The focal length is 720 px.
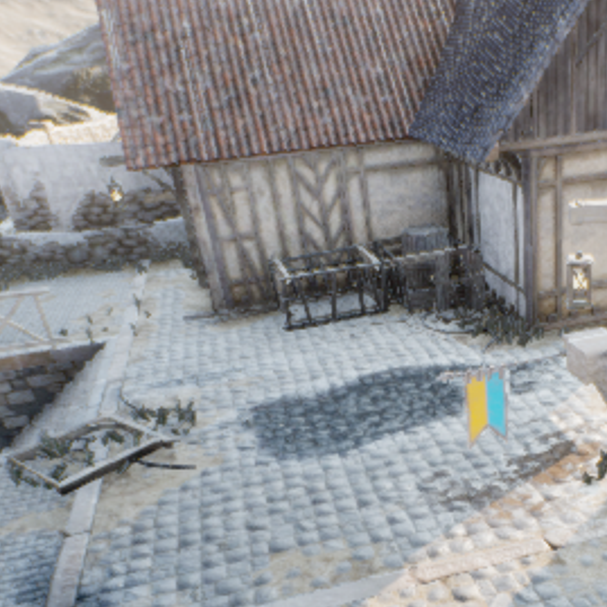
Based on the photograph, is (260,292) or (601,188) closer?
(601,188)

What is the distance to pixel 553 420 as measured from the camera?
9.18 meters

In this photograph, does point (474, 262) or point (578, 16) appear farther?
point (474, 262)

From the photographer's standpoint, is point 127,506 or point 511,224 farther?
point 511,224

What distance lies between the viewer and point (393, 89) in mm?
15761

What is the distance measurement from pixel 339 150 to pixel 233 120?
80.6 inches

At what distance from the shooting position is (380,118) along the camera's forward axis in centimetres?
1545

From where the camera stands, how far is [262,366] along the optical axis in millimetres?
12712

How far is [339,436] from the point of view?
32.1 ft

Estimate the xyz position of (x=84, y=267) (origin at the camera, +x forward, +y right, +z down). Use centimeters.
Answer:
(2160, -562, -71)

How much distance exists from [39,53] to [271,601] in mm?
36866

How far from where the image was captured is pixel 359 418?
10.2 meters

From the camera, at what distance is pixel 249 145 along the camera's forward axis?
49.7 feet

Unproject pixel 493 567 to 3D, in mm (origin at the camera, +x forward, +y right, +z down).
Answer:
(6551, 1835, 2566)

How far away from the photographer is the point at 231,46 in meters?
16.3

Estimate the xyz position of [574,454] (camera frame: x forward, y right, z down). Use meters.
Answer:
(8.27, 3.31, 1.81)

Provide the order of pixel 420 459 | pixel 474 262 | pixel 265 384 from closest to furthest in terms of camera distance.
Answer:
pixel 420 459, pixel 265 384, pixel 474 262

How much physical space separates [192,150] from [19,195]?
843 cm

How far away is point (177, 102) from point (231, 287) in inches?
139

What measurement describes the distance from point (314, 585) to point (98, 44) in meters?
33.2

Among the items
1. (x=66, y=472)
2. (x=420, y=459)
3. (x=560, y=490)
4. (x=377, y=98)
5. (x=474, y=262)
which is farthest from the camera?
(x=377, y=98)

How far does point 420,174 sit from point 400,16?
11.5ft

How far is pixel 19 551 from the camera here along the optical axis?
333 inches
